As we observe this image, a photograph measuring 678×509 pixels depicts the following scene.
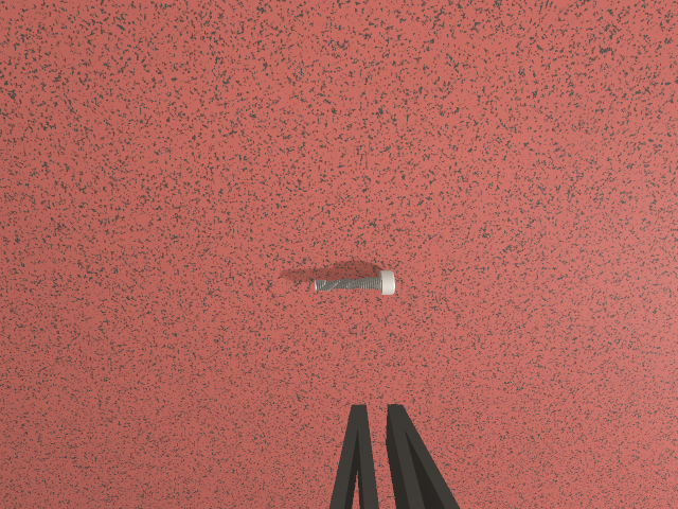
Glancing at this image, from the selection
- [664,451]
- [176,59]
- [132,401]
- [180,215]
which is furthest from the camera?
[664,451]

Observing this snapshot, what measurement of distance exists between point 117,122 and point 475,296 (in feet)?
0.786

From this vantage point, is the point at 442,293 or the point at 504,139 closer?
the point at 504,139

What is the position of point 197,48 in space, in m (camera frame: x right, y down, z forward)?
(-0.074, -0.108, 0.162)

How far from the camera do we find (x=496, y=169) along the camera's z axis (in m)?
0.182

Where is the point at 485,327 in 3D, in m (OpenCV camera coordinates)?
(0.102, 0.050, 0.215)

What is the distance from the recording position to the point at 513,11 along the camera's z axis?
0.521 ft

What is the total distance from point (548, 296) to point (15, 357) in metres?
0.370

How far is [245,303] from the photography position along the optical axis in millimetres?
206

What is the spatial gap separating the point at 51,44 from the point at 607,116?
30.2 cm

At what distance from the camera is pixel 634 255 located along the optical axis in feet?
0.656

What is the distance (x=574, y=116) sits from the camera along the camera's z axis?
0.572 ft

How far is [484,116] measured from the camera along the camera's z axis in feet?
0.569

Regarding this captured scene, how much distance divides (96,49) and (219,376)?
0.209 m

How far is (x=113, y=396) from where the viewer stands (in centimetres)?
22.8

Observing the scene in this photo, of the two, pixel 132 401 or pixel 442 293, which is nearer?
pixel 442 293

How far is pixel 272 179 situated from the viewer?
182mm
